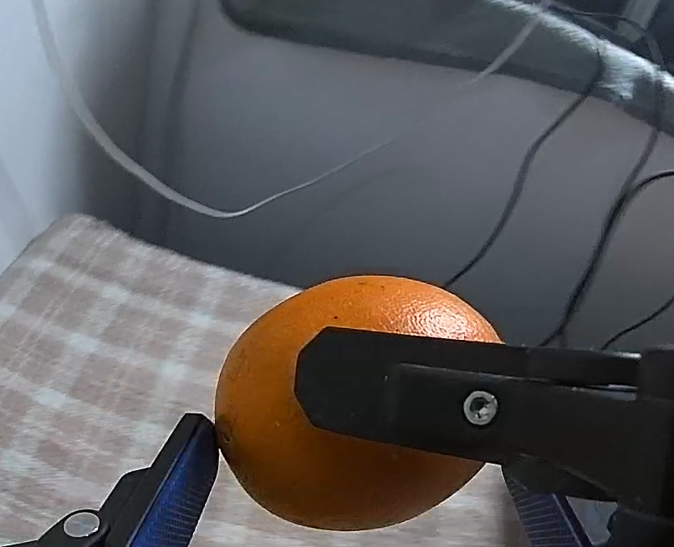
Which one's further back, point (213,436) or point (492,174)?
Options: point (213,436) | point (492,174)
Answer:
point (492,174)
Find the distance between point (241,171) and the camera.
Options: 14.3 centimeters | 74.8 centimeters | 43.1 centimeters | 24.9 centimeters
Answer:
43.1 centimeters
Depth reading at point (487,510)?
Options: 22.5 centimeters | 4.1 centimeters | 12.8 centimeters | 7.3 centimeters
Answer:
22.5 centimeters
